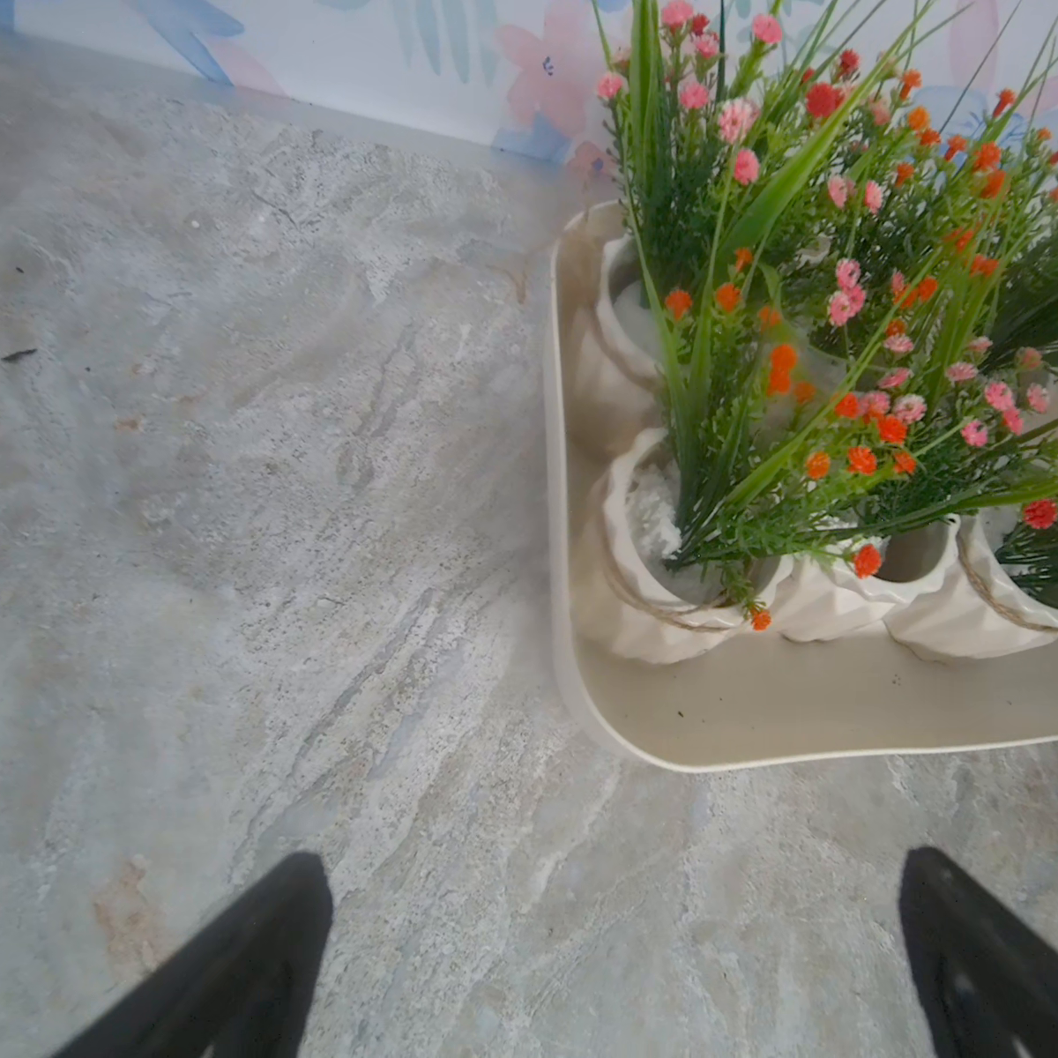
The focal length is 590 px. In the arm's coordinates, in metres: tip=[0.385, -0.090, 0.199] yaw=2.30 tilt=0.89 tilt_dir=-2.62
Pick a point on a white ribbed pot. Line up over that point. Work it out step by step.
White ribbed pot: pixel (653, 626)
Spot straight below the gripper: (510, 826)
Error right in the image ≈ 0.046 m
Error up in the image ≈ 0.070 m
Image right, in the arm's axes = (cos(yaw), sin(yaw)) = (cos(2.30), sin(2.30)) = (-0.666, 0.746)
Image up, in the arm's axes = (-sin(yaw), cos(yaw)) = (-0.746, -0.666)
Move = error right * image right + error up * image up = 0.046 * (-0.666, 0.746) + 0.070 * (-0.746, -0.666) = (-0.083, -0.012) m
Target = tip + move = (0.385, -0.090) + (-0.083, -0.012) = (0.302, -0.102) m
Distance to move = sqrt((-0.083)^2 + (-0.012)^2) = 0.084 m
Lined up before moving (within 0.02 m)? 0.084 >= 0.02, so no
